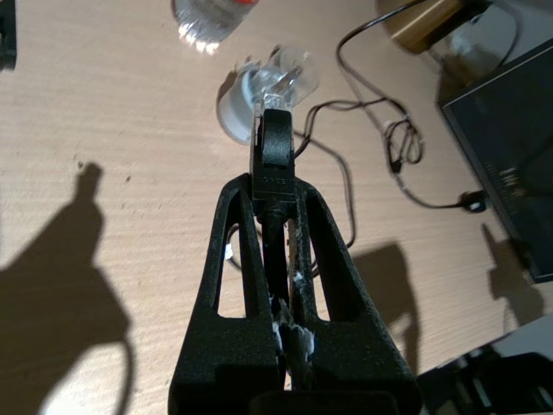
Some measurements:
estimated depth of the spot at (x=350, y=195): 20.7 inches
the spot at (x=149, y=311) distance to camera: 12.6 inches
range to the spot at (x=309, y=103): 21.7 inches
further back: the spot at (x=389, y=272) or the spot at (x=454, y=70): the spot at (x=454, y=70)
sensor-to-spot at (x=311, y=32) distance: 24.6 inches
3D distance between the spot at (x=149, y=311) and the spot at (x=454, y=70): 30.1 inches
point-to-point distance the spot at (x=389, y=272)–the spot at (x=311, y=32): 14.2 inches
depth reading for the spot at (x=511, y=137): 26.1 inches
